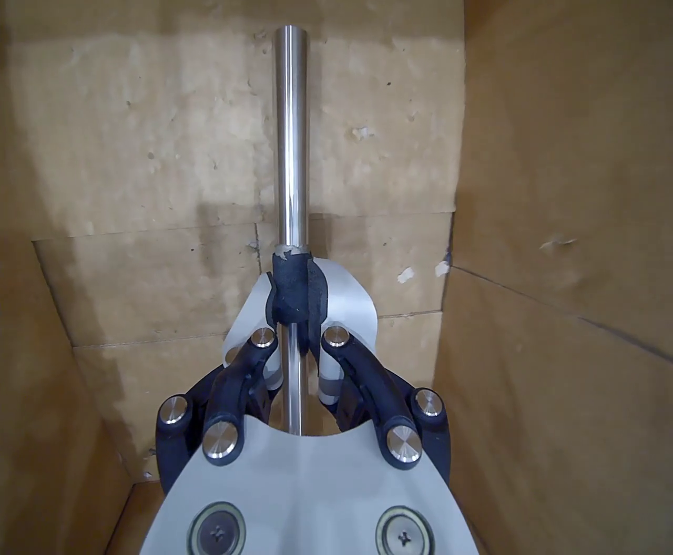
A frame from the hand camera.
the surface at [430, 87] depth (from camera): 12.1 cm.
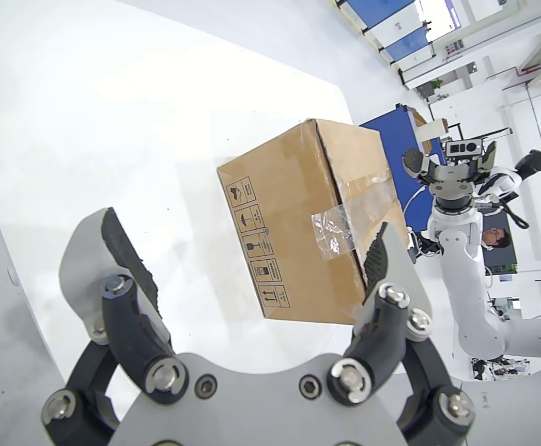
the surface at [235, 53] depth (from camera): 44.9 cm.
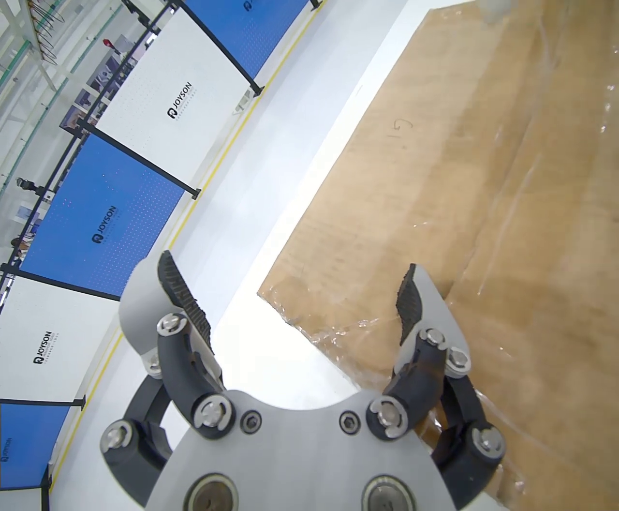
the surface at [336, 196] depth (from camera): 17.7 cm.
